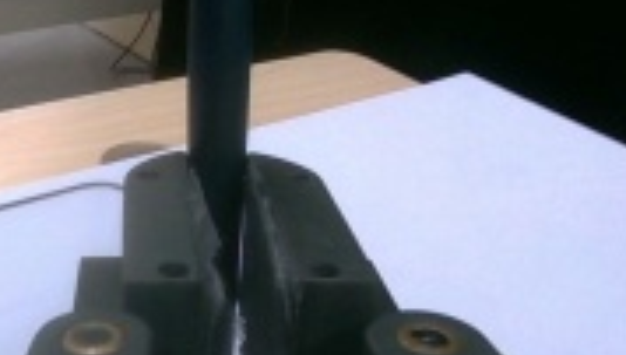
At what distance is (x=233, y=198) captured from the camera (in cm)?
10.2

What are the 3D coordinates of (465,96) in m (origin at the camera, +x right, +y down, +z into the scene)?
(0.091, -0.050, 0.503)

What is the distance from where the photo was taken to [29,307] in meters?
0.13

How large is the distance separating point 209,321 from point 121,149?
326 mm

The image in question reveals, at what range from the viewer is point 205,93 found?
99 mm

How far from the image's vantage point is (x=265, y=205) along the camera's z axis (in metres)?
0.09

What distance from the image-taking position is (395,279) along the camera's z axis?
12.39 inches

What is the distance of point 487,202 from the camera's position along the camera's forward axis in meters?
0.39

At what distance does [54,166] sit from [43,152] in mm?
14

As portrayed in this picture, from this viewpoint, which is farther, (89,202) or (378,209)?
(378,209)

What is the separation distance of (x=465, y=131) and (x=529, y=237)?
10.4 cm

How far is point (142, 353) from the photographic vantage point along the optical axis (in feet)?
0.22

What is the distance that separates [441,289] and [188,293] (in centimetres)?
24.9

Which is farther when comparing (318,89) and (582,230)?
(318,89)

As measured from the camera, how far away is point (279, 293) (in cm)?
8.0

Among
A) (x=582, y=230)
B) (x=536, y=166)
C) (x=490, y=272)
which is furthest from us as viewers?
(x=536, y=166)

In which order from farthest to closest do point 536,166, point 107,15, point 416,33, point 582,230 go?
point 107,15 > point 416,33 > point 536,166 > point 582,230

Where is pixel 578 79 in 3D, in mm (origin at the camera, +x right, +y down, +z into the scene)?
(303, -116, 983)

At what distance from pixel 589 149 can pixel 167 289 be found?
0.43m

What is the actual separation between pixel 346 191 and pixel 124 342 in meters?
0.30

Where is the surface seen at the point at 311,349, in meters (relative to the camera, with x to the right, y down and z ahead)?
(0.000, 0.017, 0.078)

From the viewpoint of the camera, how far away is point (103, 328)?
7.0cm

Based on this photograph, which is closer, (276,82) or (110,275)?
(110,275)
